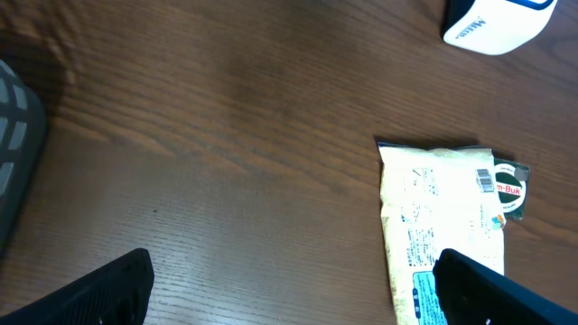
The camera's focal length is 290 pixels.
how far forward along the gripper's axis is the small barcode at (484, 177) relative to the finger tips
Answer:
About 19.1 centimeters.
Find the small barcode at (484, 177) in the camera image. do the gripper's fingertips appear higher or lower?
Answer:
Lower.
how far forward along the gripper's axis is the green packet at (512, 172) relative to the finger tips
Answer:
About 22.1 centimeters.
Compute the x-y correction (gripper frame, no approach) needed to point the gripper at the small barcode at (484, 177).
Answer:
19.8 centimeters to the right and 7.2 centimeters down.
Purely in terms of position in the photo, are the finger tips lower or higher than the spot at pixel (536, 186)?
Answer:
Lower.
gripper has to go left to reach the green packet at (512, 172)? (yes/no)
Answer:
No.
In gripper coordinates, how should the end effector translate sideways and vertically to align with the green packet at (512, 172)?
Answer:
25.1 centimeters to the right and 8.3 centimeters down.
